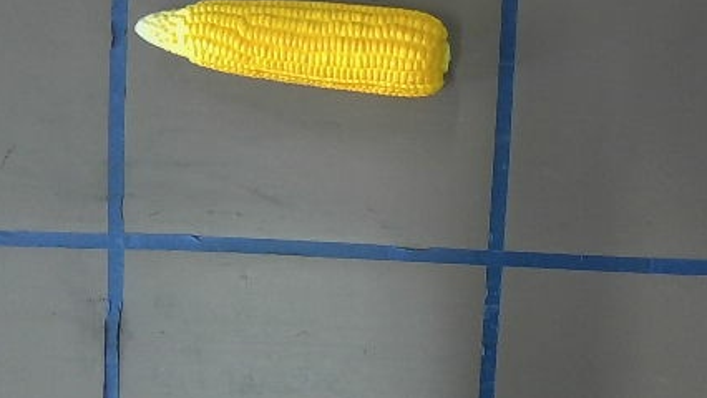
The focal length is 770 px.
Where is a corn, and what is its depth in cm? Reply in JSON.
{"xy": [299, 47], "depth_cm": 43.1}
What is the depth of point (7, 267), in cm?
48.9
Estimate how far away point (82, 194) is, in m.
0.485
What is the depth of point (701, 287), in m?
0.482
